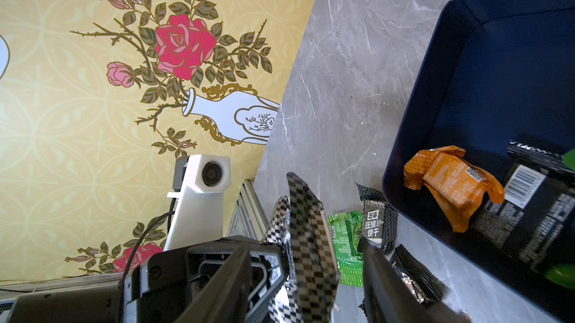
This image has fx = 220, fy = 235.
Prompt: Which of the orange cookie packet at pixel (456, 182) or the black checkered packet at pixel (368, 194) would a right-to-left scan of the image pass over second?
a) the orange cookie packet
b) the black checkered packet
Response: b)

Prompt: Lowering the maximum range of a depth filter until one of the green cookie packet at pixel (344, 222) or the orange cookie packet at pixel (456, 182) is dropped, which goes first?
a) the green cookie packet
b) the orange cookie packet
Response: a)

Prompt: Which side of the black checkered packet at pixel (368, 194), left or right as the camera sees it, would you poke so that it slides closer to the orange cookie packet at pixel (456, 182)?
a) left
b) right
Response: a)

